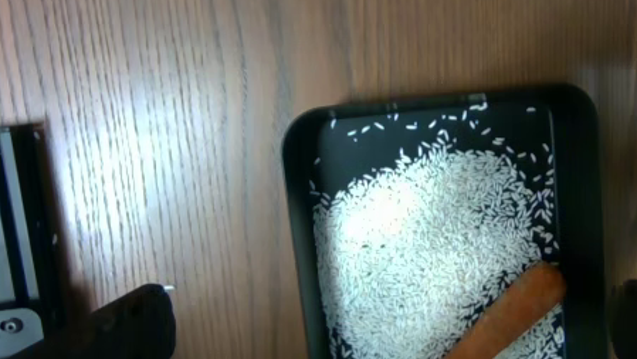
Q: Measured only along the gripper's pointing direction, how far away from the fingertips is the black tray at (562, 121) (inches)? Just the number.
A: 8.3
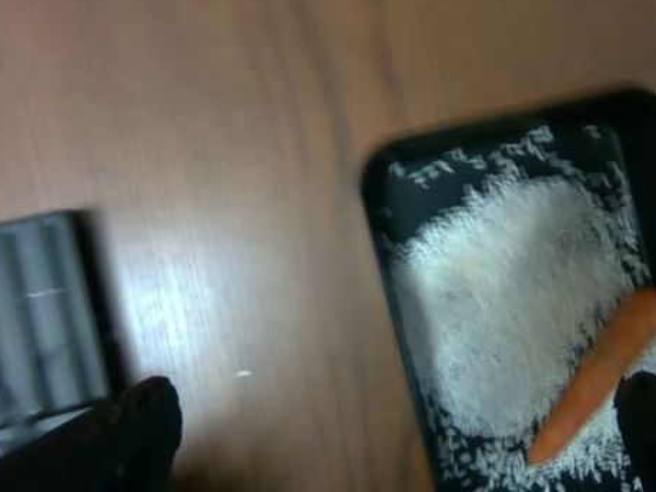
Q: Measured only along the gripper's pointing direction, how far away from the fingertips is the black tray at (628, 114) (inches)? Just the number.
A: 8.7
